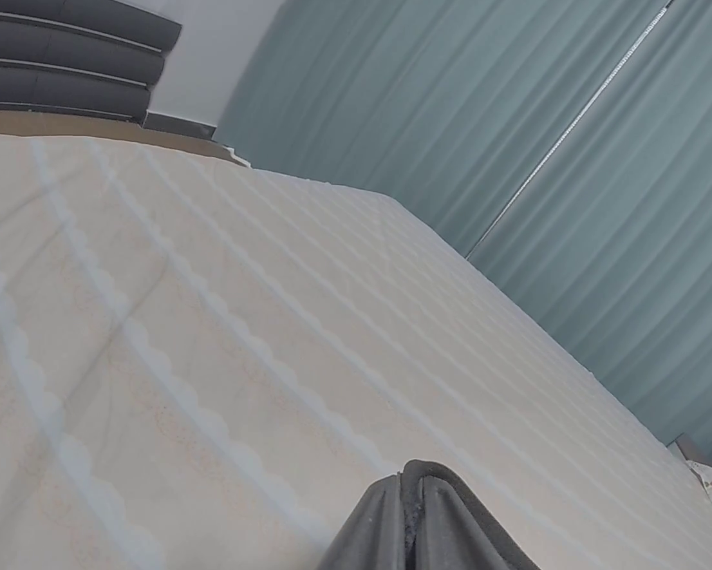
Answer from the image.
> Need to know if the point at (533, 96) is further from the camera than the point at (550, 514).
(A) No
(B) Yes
B
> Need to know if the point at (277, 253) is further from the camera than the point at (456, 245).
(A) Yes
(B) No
B
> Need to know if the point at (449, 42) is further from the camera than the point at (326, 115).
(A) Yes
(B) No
B
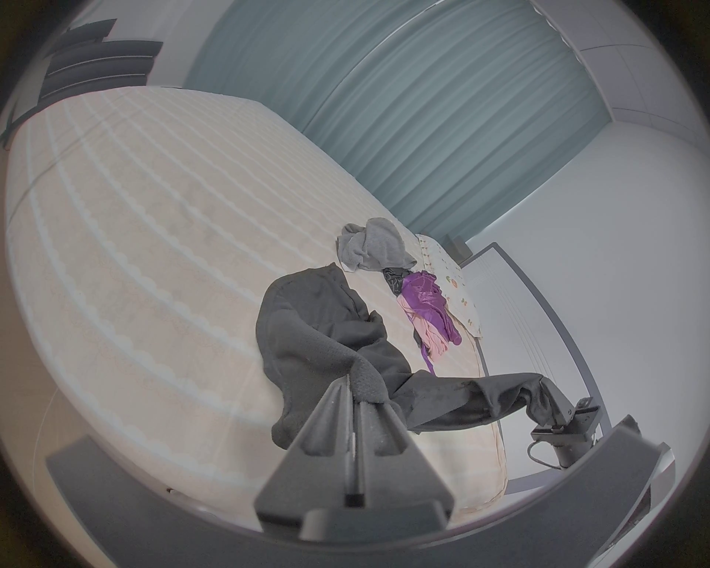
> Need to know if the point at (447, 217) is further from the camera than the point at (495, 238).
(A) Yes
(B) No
A
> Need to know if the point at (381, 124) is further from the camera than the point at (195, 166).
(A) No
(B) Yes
B
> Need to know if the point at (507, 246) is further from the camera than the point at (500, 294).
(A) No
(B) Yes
B
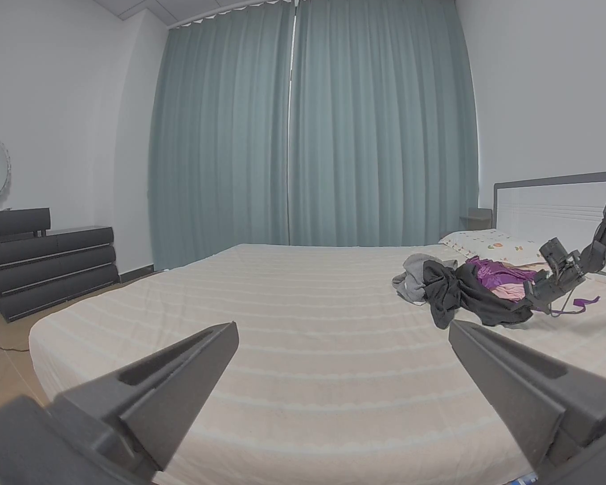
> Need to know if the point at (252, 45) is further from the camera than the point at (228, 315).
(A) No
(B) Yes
B
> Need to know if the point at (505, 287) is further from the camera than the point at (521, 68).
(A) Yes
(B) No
B
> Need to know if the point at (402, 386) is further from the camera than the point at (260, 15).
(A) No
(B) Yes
A
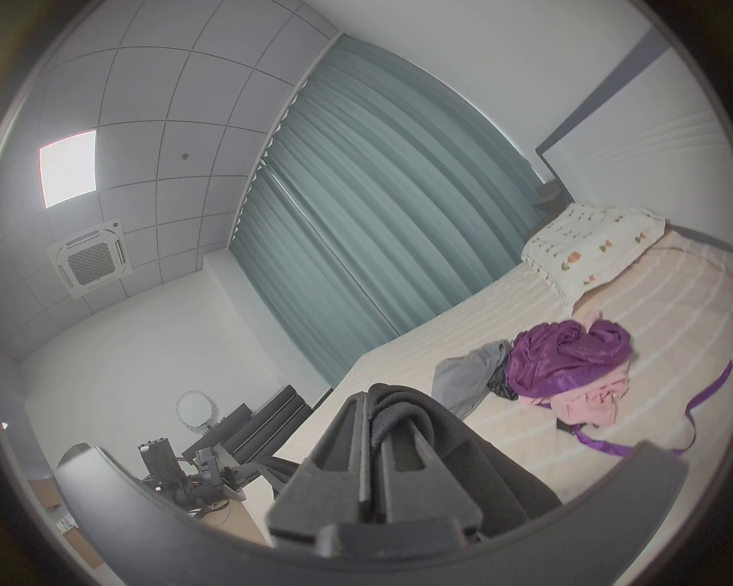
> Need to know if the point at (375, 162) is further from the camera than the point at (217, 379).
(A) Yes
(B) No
B
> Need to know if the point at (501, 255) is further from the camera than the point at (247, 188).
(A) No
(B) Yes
A
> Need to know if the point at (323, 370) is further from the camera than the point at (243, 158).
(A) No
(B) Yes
B
